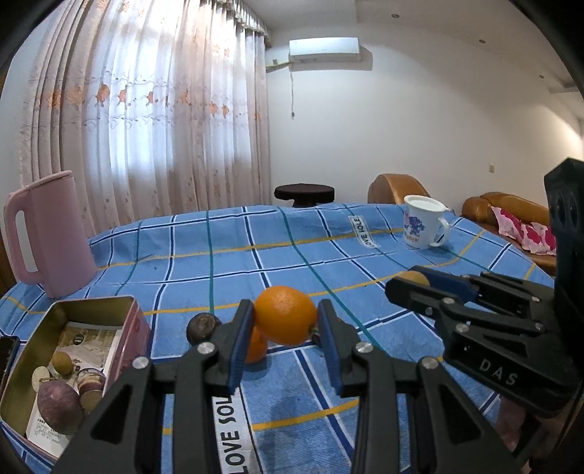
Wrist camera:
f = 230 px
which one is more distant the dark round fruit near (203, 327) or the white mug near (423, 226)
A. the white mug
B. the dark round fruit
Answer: A
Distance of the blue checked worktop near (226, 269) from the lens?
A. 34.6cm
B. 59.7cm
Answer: A
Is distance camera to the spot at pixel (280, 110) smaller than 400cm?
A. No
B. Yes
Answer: B
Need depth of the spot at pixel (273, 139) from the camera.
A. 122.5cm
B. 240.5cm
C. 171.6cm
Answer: B
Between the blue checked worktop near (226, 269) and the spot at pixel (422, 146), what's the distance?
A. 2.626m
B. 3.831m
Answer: A
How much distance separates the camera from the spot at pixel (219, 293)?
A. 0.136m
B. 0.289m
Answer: B
